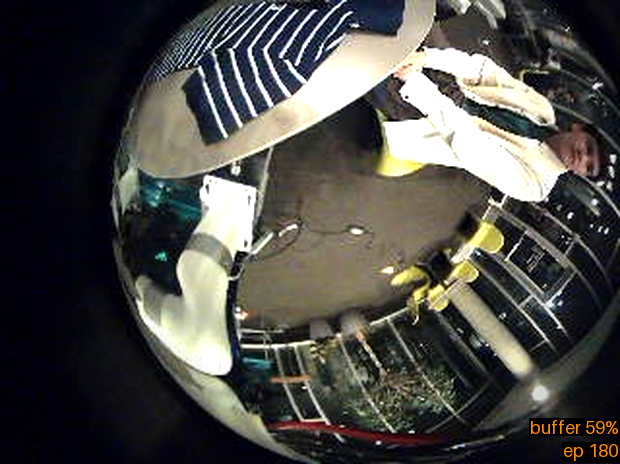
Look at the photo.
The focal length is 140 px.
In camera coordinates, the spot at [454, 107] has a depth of 0.3m.
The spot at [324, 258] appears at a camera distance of 1.4m.
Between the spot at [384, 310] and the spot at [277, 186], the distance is 3.6m.
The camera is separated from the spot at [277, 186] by 0.9m.
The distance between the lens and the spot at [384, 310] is 3.1m.
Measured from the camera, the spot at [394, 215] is 1.5m away.
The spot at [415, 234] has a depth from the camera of 1.9m.
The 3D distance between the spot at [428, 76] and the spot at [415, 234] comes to 1.8m.
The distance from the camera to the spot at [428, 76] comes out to 0.4m.
